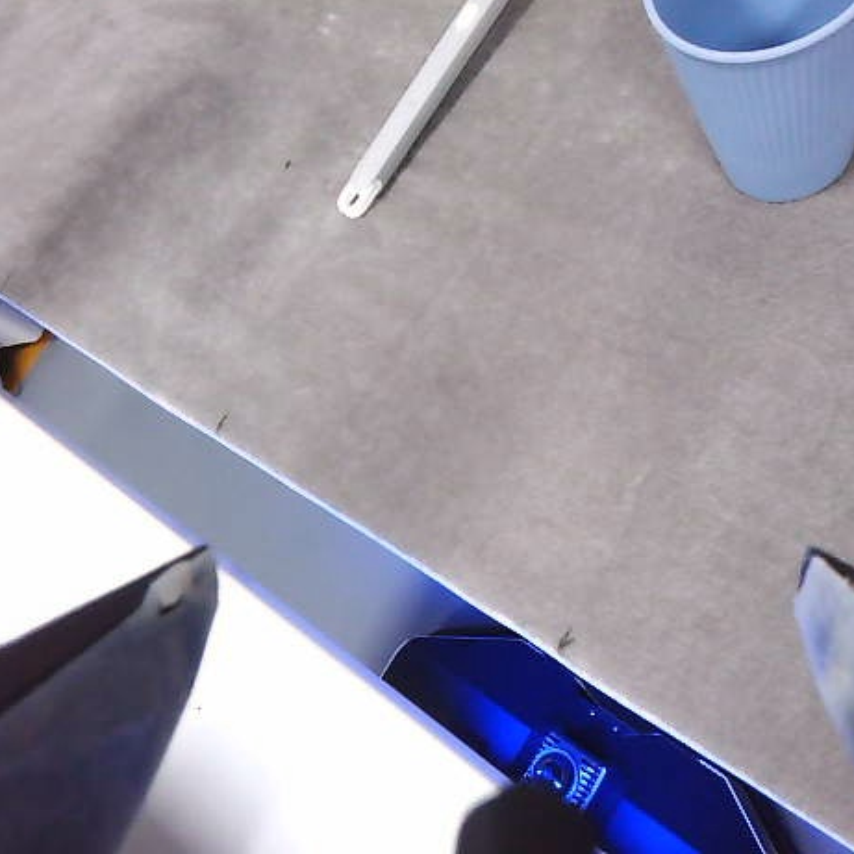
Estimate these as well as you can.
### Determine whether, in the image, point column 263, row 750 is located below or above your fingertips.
below

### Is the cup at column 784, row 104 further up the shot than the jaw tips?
yes

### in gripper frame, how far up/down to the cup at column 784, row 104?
up: 65 millimeters

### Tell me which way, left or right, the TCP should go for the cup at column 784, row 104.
right

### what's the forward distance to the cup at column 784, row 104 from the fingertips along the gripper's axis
197 millimeters

